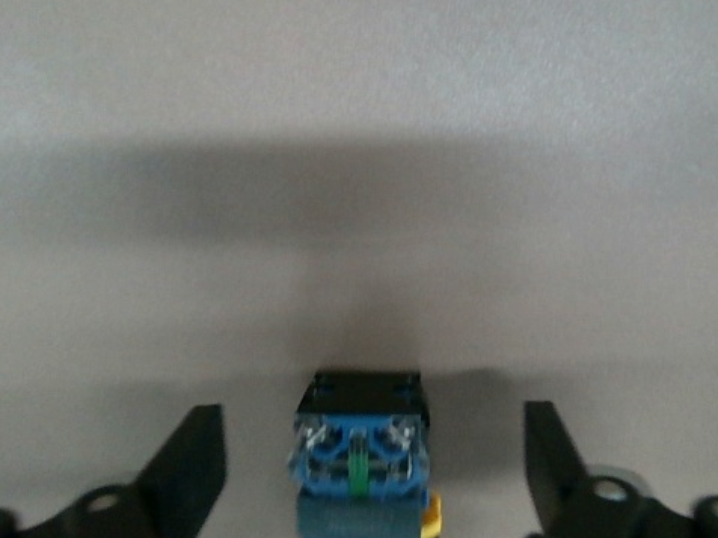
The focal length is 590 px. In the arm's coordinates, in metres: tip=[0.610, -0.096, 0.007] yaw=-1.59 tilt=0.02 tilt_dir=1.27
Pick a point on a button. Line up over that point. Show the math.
Button: pixel (359, 463)
Where the gripper would land: (374, 419)
Error right in the image ≈ -0.002 m
Error up in the image ≈ -0.001 m
Image right, in the arm's axes = (cos(yaw), sin(yaw)) = (cos(-1.59), sin(-1.59)) = (-0.019, -1.000)
Image up, in the arm's axes = (-sin(yaw), cos(yaw)) = (1.000, -0.019)
Move = error right × image right + error up × image up = -0.002 × (-0.019, -1.000) + (-0.001) × (1.000, -0.019) = (-0.001, 0.002) m
Target = tip + move = (0.610, -0.096) + (-0.001, 0.002) = (0.609, -0.094) m
Length of the move = √((-0.001)² + 0.002²) = 0.002 m
Lined up before the move (within 0.02 m)? 0.002 < 0.02, so yes
